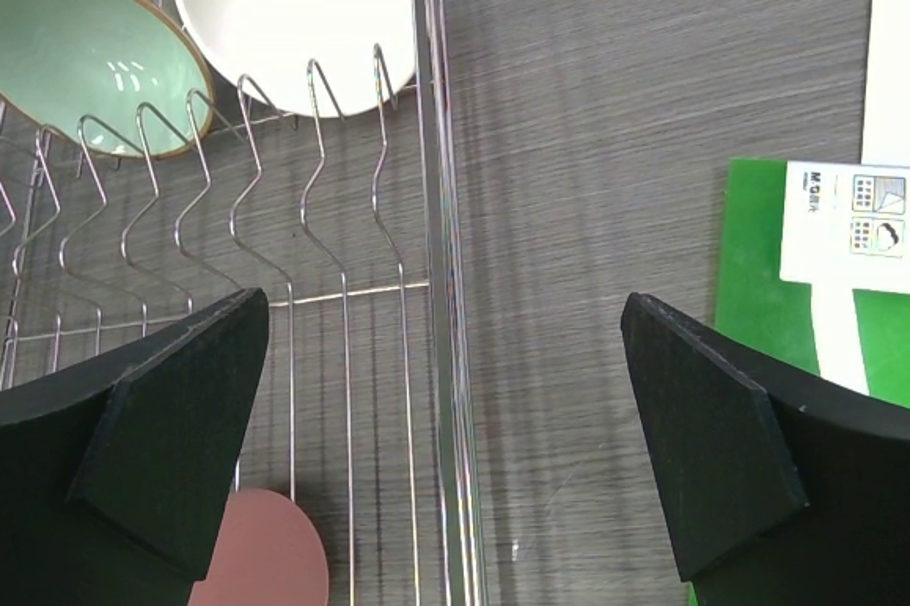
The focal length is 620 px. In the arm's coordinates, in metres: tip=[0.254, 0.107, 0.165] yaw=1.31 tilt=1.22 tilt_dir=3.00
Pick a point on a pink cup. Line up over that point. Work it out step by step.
Pink cup: pixel (264, 556)
Spot straight below the gripper: (554, 374)
Offset right in the picture ≈ -0.111 m
Offset up in the picture ≈ -0.075 m
Picture right, in the arm's axes = (cos(yaw), sin(yaw)) = (cos(1.31), sin(1.31)) = (0.258, 0.966)
Picture up, in the arm's axes = (-sin(yaw), cos(yaw)) = (-0.966, 0.258)
Move = offset right × picture right + offset up × picture up = -0.111 × (0.258, 0.966) + (-0.075) × (-0.966, 0.258) = (0.044, -0.127) m
Goal = tip + move = (0.254, 0.107) + (0.044, -0.127) = (0.298, -0.020) m
Length of the move = √(0.044² + (-0.127)²) = 0.134 m
Lined up already (within 0.02 m)? 0.134 ≥ 0.02, so no
